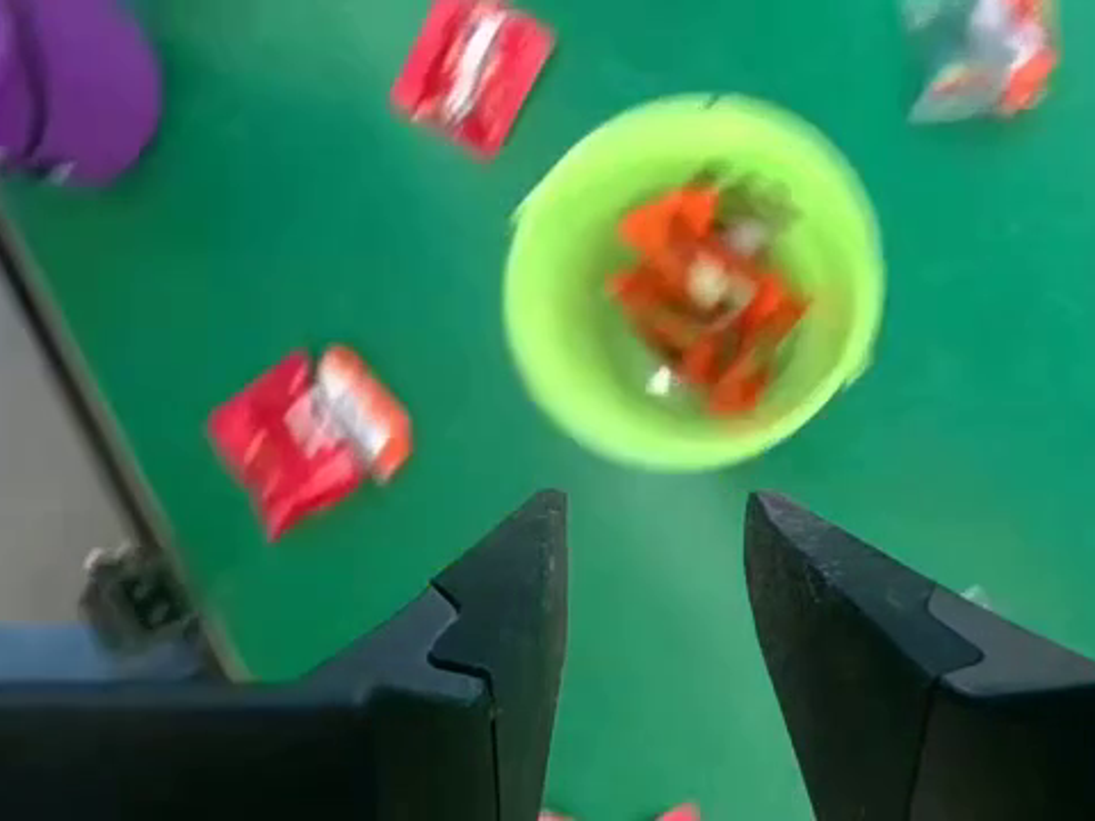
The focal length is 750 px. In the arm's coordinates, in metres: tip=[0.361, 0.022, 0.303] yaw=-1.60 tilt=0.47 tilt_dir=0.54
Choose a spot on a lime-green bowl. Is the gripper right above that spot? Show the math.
Lime-green bowl: at (580, 356)
Where the gripper would land: (773, 458)
Gap right in the picture ≈ -0.089 m
Gap up in the picture ≈ 0.050 m
Picture right, in the arm's axes = (cos(yaw), sin(yaw)) = (cos(-1.60), sin(-1.60)) = (-0.029, -1.000)
Picture up, in the arm's axes = (-sin(yaw), cos(yaw)) = (1.000, -0.029)
Move = gap right × picture right + gap up × picture up = -0.089 × (-0.029, -1.000) + 0.050 × (1.000, -0.029) = (0.053, 0.088) m
Target = tip + move = (0.361, 0.022) + (0.053, 0.088) = (0.414, 0.110) m
Distance to move = √(0.053² + 0.088²) = 0.103 m
Lined up (within 0.02 m)? 0.103 ≥ 0.02, so no
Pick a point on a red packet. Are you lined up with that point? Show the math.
Red packet: at (480, 53)
Where the gripper would land: (773, 458)
Gap right in the picture ≈ -0.162 m
Gap up in the picture ≈ 0.231 m
Picture right, in the arm's axes = (cos(yaw), sin(yaw)) = (cos(-1.60), sin(-1.60)) = (-0.029, -1.000)
Picture up, in the arm's axes = (-sin(yaw), cos(yaw)) = (1.000, -0.029)
Move = gap right × picture right + gap up × picture up = -0.162 × (-0.029, -1.000) + 0.231 × (1.000, -0.029) = (0.236, 0.155) m
Target = tip + move = (0.361, 0.022) + (0.236, 0.155) = (0.597, 0.177) m
Distance to move = √(0.236² + 0.155²) = 0.282 m
Lined up (within 0.02 m)? 0.282 ≥ 0.02, so no
